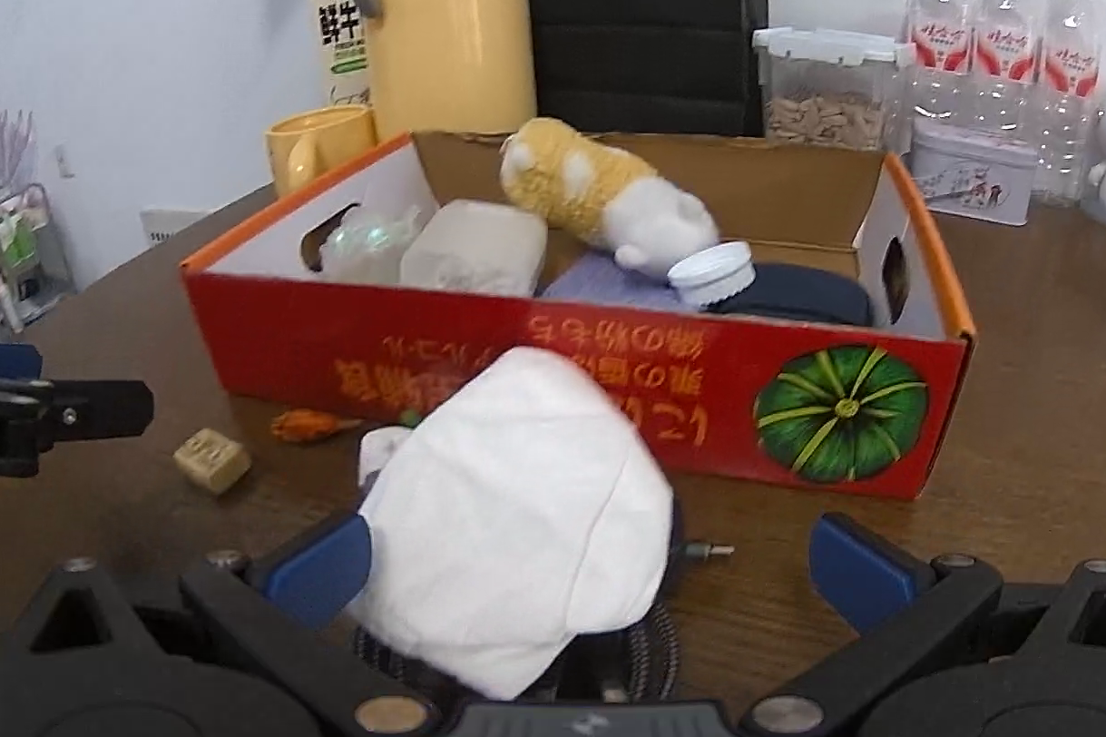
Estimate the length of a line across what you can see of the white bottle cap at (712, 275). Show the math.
Real size ≈ 3.8 cm
Endpoints: (675, 289), (752, 260)
Size in the image = √((752 - 675)² + (289 - 260)²) = 82 px
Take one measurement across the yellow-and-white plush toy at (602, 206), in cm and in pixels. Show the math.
Real size ≈ 5.8 cm
Endpoints: (583, 240), (633, 155)
Size in the image = √((633 - 583)² + (240 - 155)²) = 99 px
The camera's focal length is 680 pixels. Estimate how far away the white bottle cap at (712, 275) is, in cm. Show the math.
Depth = focal length · real size / size in the image = 680 · 3.8 / 82 = 31.5 cm
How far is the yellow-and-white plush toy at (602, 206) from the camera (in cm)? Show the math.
Depth = focal length · real size / size in the image = 680 · 5.8 / 99 = 39.8 cm
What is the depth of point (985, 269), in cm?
39.4
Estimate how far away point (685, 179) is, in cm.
41.4
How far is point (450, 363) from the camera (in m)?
0.248
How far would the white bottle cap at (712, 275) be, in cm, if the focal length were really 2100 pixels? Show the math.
Depth = focal length · real size / size in the image = 2100 · 3.8 / 82 = 97.3 cm
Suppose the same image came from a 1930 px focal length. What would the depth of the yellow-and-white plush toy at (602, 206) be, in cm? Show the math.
Depth = focal length · real size / size in the image = 1930 · 5.8 / 99 = 113.1 cm
